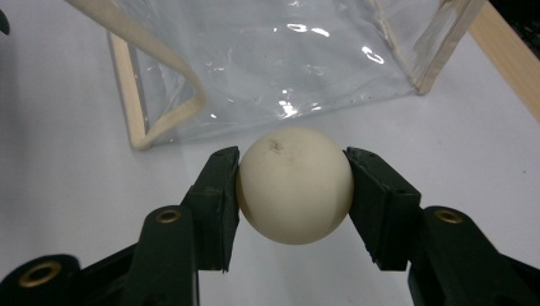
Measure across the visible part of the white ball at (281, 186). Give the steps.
Physical span ≈ 3.2 cm
Edges: (237, 186), (352, 186)
Span in the image = 352 - 237 = 115 px
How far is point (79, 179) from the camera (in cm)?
18.0
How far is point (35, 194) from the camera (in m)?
0.173
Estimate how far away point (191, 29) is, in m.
0.243
